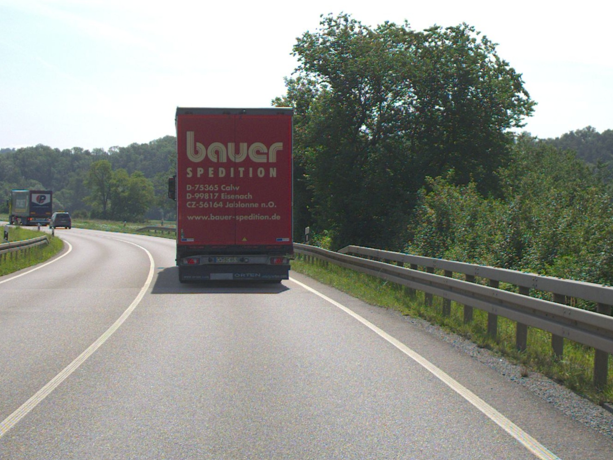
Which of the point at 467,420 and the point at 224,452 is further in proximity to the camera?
the point at 467,420

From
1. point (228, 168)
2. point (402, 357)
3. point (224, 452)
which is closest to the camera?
point (224, 452)

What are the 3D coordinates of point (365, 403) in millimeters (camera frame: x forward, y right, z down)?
(12754, 477, 1376)

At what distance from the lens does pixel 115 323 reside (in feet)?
71.8

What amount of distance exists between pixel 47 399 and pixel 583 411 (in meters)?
4.26

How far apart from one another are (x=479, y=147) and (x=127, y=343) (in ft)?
135

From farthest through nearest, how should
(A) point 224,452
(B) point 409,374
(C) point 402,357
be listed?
(C) point 402,357 > (B) point 409,374 > (A) point 224,452

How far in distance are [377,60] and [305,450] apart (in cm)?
4866

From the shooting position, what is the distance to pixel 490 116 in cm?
5690

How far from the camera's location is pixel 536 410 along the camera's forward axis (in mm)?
12314

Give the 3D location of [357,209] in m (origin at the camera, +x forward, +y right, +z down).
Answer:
(60.50, 1.94, -0.80)

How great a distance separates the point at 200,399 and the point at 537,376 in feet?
12.1

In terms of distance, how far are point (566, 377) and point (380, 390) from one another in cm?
262

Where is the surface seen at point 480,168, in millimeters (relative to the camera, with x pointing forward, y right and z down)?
(57439, 6254, -2219)

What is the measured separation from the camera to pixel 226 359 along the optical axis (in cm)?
1640

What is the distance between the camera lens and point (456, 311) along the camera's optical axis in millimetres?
24563

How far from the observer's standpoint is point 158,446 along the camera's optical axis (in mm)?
10275

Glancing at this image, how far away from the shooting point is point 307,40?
61.0 metres

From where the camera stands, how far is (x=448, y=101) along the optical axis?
59.0 m

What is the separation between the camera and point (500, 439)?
10716mm

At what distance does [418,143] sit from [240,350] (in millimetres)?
41460

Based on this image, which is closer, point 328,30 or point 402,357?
point 402,357

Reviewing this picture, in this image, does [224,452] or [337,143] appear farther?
[337,143]
